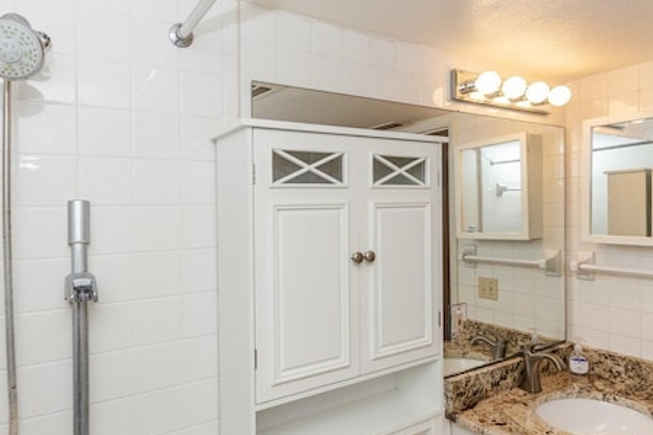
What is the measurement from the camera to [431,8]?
4.47ft

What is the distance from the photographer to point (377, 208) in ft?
4.15

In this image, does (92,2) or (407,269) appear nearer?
(92,2)

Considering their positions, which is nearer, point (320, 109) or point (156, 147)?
point (156, 147)

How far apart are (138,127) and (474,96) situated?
4.04 feet

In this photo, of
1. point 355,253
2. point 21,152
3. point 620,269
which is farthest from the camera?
point 620,269

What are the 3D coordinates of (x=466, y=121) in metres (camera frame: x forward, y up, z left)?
(1.74, 0.36, -0.52)

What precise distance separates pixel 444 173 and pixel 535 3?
59 cm

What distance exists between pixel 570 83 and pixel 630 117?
0.36 metres

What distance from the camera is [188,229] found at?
3.89ft

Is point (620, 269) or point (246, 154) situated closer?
point (246, 154)

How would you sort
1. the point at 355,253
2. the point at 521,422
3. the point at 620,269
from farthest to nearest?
the point at 620,269 → the point at 521,422 → the point at 355,253

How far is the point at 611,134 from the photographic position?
1.83 meters

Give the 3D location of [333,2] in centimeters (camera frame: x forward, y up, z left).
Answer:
(131, 61, -2)

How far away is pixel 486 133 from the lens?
1785 mm

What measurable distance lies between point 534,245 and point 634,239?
1.11ft

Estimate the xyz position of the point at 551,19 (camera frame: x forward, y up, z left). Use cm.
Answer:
(145, 60, -69)

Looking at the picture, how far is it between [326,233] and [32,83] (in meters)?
0.77

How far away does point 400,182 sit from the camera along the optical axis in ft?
4.37

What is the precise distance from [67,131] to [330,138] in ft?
2.10

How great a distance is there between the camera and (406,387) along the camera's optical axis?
154 cm

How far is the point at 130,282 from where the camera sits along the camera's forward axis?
1.09 m

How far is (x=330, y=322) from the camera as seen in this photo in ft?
3.83
